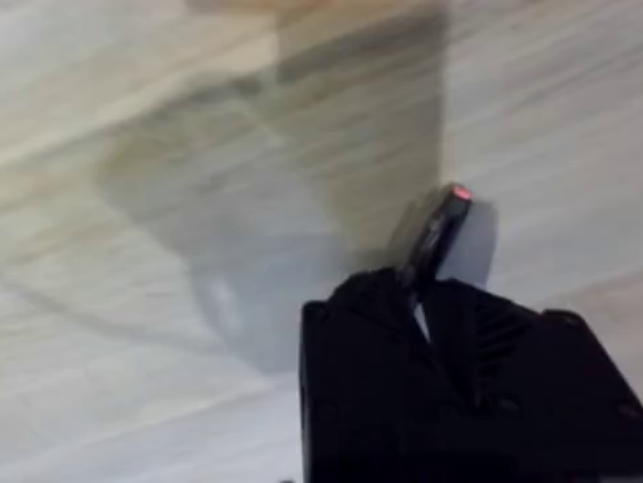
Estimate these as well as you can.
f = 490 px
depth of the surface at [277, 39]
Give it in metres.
0.164

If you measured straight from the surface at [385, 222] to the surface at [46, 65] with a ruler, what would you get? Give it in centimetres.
13.4

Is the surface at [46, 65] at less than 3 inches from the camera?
no

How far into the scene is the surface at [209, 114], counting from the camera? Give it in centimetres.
17.1

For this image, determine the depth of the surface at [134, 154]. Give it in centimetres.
17.4

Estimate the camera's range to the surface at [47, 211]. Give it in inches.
7.0

